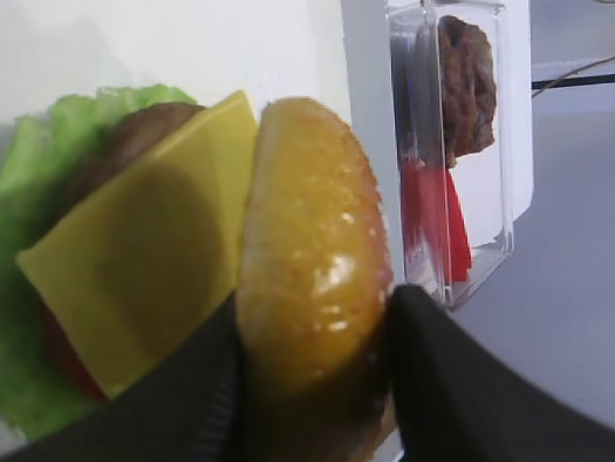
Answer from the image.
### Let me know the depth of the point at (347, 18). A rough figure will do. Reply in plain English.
I'd say 0.33 metres.

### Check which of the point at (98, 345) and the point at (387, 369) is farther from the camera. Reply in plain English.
Farther: the point at (98, 345)

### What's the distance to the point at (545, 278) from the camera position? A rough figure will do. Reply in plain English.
I'd say 1.55 metres.

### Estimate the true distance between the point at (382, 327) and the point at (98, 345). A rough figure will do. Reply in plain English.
~0.08 metres

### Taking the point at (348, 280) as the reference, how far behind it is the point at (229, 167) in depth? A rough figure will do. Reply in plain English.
Roughly 0.08 metres farther from the camera.

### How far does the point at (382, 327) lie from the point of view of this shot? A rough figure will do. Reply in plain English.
Its depth is about 0.11 metres.

